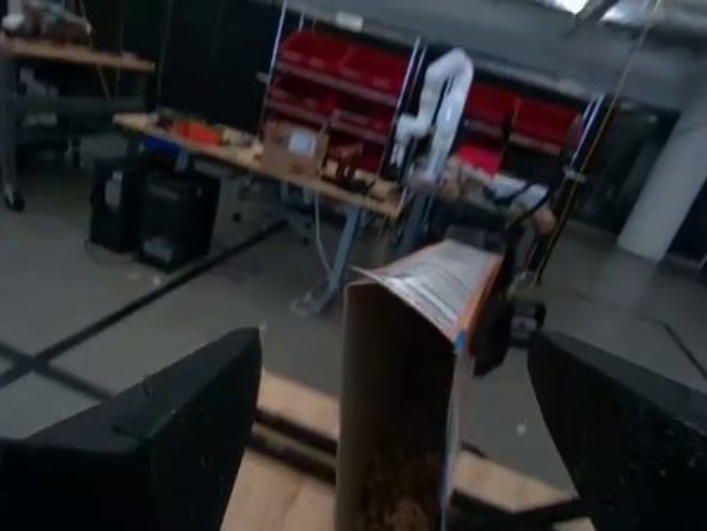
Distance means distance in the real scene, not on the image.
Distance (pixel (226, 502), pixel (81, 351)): 2.4 m
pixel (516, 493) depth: 0.8 m
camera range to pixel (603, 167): 5.1 m
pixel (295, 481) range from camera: 0.7 m
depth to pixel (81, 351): 2.1 m
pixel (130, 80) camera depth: 4.1 m
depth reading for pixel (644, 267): 5.6 m
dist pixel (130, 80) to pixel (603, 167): 4.7 m
